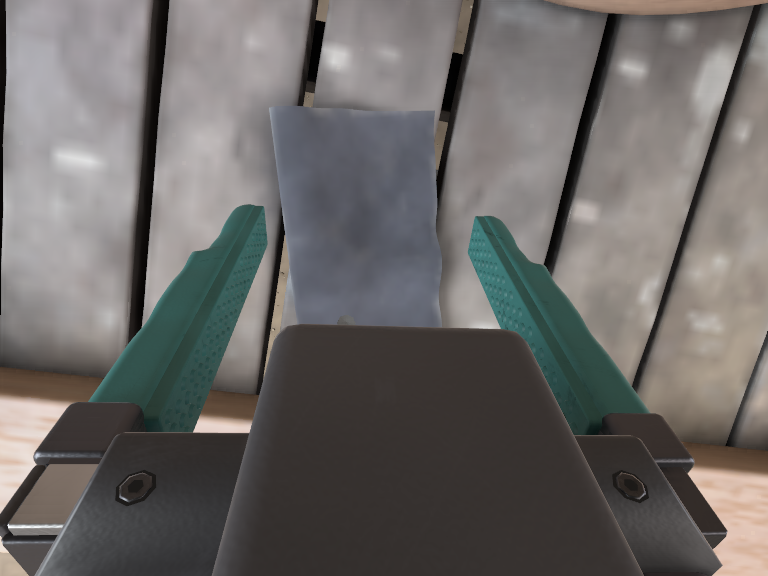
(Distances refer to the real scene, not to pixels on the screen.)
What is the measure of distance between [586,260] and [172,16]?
8.85 inches

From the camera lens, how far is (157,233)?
0.656 ft

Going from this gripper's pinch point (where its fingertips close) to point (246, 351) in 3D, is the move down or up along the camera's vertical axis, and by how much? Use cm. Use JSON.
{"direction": "down", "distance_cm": 5.5}

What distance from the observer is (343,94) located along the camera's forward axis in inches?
7.61

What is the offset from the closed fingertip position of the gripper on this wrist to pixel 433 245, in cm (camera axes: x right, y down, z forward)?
(2.9, 0.2, 3.6)

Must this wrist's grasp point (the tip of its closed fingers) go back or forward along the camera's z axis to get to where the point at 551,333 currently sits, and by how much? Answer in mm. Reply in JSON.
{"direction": "back", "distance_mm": 62}

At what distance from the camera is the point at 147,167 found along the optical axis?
0.659 ft

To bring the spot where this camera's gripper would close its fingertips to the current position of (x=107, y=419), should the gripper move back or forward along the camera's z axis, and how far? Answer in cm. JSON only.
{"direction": "back", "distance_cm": 9.6}

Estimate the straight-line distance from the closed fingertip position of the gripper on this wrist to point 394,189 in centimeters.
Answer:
4.2

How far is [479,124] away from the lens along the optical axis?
0.200 metres

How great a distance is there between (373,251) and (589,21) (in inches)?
5.74

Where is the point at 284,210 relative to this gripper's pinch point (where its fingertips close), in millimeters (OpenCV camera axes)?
(-39, -11, 19)

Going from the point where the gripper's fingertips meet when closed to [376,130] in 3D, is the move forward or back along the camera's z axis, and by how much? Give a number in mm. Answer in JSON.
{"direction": "forward", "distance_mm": 28}

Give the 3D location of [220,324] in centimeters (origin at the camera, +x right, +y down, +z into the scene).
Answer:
(-4.2, 0.9, 10.9)

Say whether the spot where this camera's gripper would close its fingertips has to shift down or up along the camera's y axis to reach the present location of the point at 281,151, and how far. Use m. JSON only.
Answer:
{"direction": "up", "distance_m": 0.036}

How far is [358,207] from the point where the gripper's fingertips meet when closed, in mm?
35

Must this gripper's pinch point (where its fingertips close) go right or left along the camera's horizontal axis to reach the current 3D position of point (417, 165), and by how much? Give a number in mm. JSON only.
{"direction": "right", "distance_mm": 21}

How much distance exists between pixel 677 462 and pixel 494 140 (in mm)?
163

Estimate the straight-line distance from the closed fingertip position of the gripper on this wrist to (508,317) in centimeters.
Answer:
6.8

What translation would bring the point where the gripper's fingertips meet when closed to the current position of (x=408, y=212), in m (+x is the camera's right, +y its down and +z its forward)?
(0.017, -0.013, 0.034)
